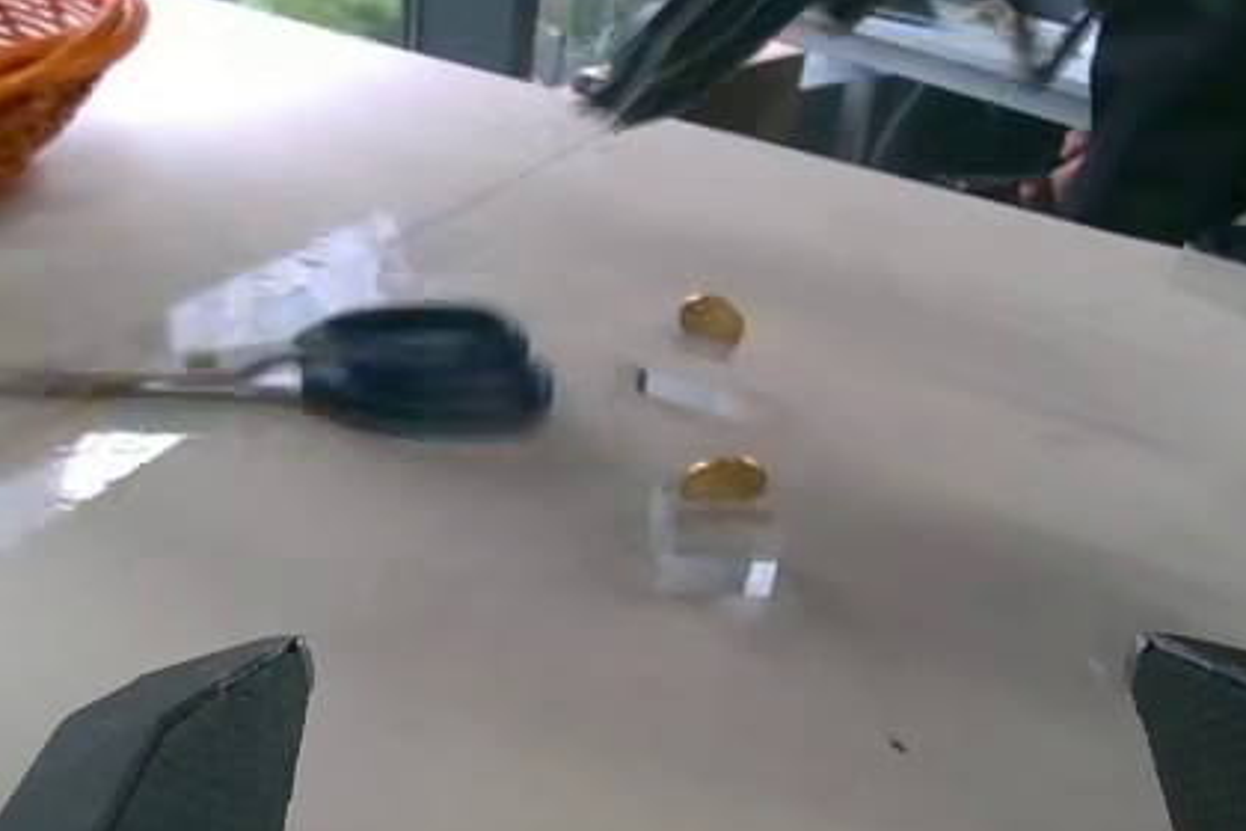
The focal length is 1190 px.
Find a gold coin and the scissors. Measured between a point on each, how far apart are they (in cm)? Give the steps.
Gold coin: at (722, 479), depth ≈ 30.3 cm
Scissors: at (407, 369), depth ≈ 35.4 cm
Offset in the image plane ≈ 9.7 cm
Depth offset = 35.4 - 30.3 = 5.1 cm
Total distance = √(offset in the image plane² + depth offset²) = √(9.7² + 5.1²) = 11.0 cm
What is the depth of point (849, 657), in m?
0.289
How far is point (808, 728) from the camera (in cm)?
26.5
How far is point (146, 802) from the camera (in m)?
0.070
